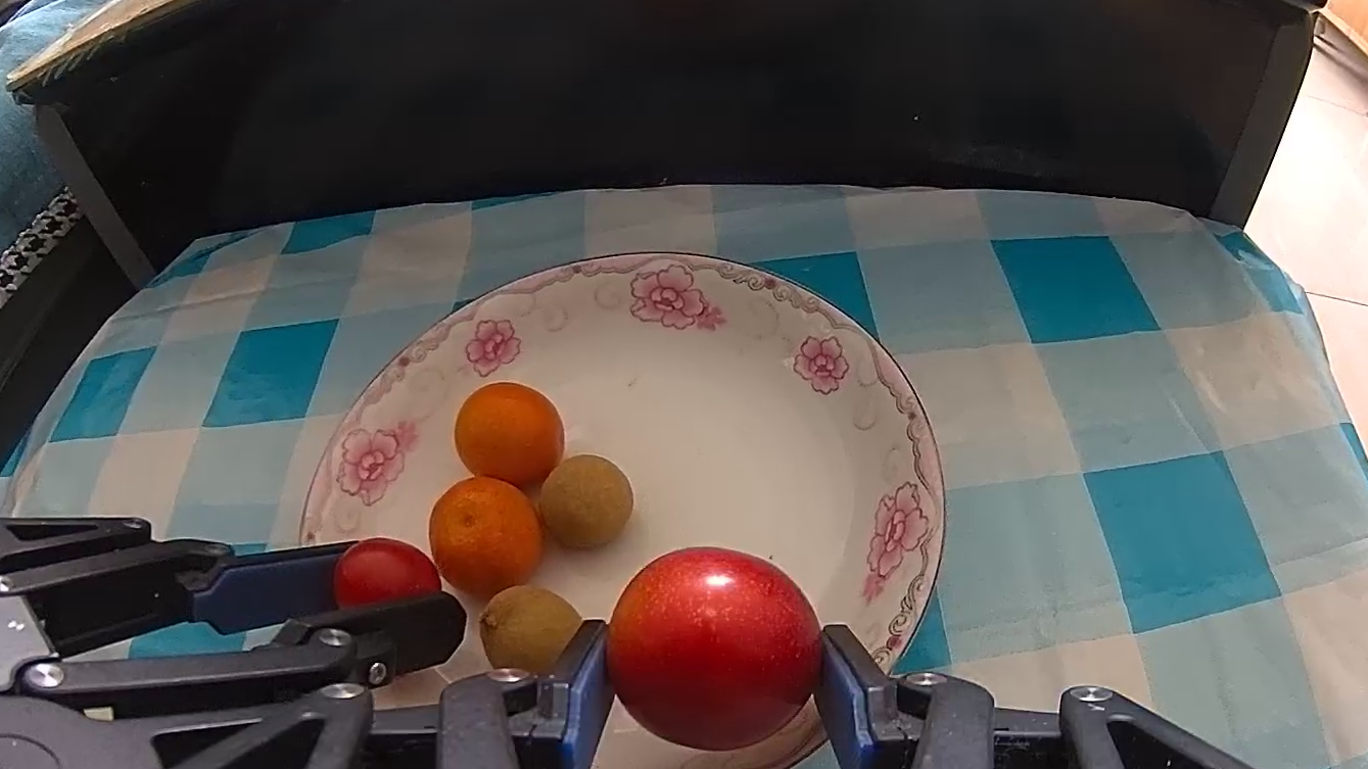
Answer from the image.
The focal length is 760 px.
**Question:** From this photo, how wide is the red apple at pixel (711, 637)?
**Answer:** 3.6 cm or so.

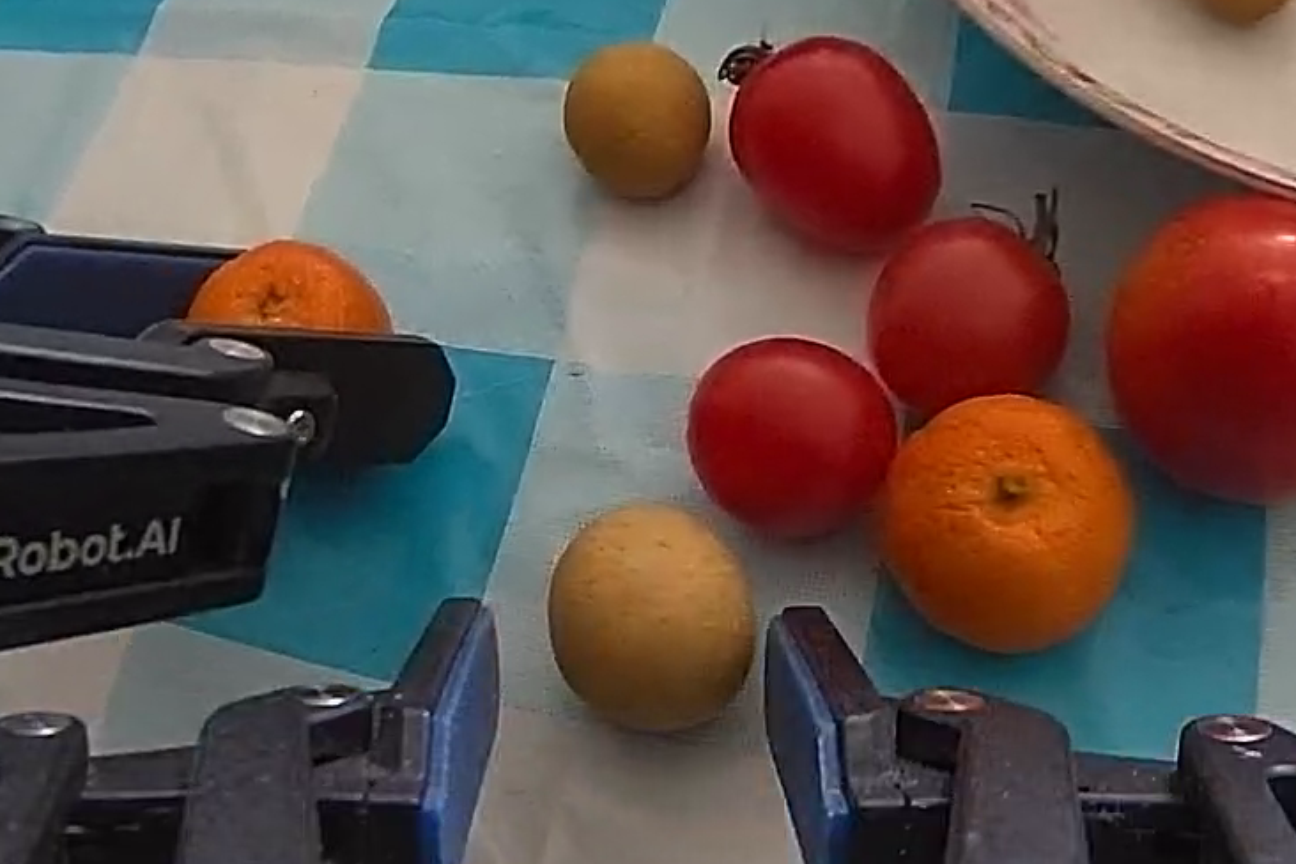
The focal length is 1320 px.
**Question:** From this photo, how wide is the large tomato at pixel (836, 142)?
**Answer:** 3.1 cm or so.

